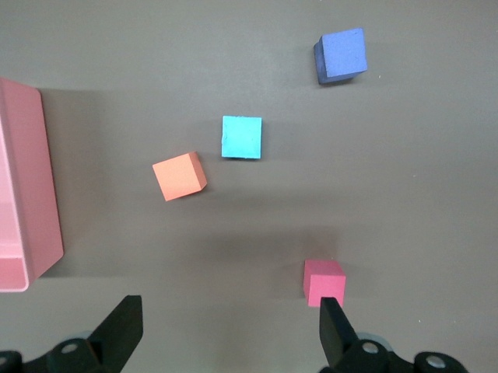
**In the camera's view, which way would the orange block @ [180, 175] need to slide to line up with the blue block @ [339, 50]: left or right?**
right

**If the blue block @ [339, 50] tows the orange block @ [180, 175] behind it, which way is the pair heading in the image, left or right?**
right

